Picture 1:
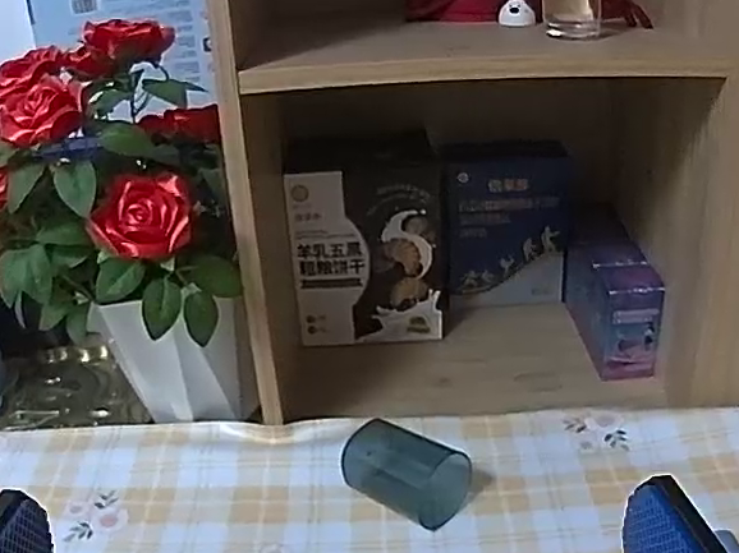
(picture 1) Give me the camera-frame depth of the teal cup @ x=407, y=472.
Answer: around 24.4 in
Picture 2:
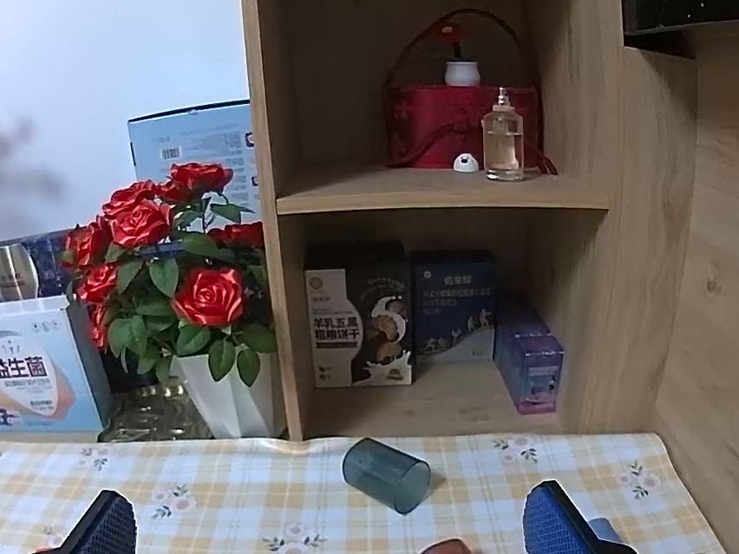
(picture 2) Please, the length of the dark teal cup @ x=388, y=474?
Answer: around 4.5 in
